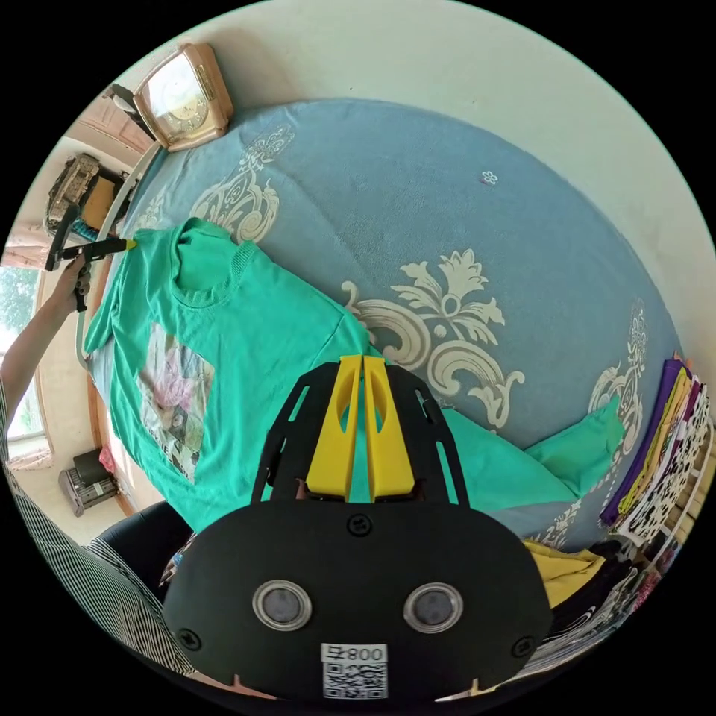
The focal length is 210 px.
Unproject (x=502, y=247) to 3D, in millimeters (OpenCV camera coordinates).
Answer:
(185, -148, 209)

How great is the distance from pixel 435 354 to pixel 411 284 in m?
0.088

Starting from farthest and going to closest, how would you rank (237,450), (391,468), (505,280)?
(237,450) → (505,280) → (391,468)

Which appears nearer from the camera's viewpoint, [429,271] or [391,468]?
[391,468]

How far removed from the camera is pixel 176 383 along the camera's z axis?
30.1 cm

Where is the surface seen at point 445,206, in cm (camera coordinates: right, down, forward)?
(11.3, -20.4, 21.6)

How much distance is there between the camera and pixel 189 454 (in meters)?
0.301

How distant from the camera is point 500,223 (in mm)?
205

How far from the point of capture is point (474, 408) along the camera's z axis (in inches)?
9.16

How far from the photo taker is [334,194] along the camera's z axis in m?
0.239

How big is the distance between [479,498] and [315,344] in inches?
11.61

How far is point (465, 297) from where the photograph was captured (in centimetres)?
22.4

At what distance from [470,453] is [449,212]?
1.003 ft

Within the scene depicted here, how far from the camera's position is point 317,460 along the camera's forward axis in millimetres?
66

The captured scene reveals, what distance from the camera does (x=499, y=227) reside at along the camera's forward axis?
0.206 meters

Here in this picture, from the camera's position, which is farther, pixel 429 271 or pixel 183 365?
pixel 183 365

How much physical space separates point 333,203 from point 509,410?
364 mm

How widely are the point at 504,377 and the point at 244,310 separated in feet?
1.169

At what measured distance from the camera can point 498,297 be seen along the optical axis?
0.711 feet

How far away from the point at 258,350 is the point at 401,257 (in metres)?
0.219

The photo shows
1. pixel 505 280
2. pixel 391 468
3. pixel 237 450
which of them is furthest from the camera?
pixel 237 450

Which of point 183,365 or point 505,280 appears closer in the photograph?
point 505,280

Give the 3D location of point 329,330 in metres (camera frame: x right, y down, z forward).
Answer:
(-0.036, -0.038, 0.241)
